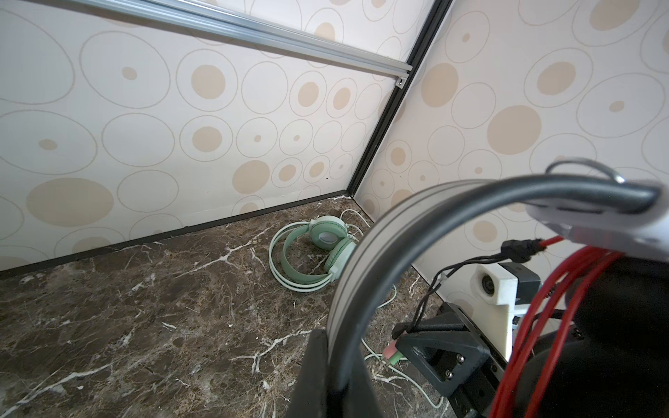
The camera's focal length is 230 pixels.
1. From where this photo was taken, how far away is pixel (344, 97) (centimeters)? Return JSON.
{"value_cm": 63.8}
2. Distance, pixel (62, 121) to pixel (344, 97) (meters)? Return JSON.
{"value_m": 0.548}
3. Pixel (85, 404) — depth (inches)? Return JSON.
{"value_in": 12.9}
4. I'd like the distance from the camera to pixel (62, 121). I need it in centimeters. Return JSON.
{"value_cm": 34.3}
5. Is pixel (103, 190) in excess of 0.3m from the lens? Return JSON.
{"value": true}
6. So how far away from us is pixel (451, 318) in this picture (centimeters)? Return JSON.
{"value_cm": 26.4}
